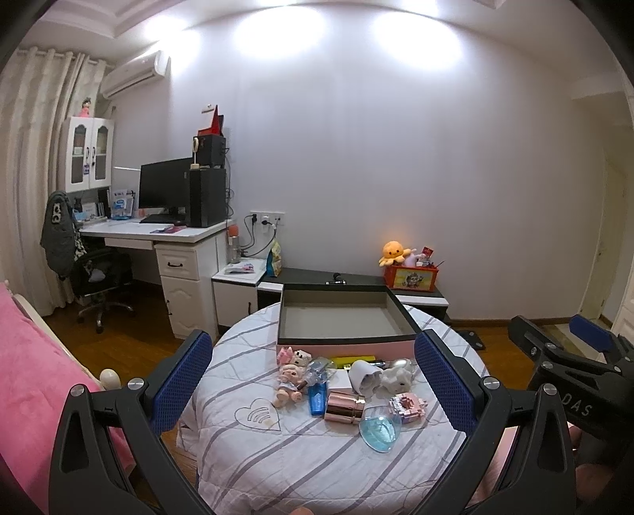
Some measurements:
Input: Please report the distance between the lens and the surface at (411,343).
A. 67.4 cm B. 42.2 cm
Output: B. 42.2 cm
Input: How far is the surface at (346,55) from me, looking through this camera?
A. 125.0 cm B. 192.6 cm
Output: A. 125.0 cm
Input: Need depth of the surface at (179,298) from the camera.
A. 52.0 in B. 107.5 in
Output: A. 52.0 in
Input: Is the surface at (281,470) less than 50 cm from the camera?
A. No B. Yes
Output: B. Yes
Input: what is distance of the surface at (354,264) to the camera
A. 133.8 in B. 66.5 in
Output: B. 66.5 in
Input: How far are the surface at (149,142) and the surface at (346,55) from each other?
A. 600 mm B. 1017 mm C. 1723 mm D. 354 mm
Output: C. 1723 mm
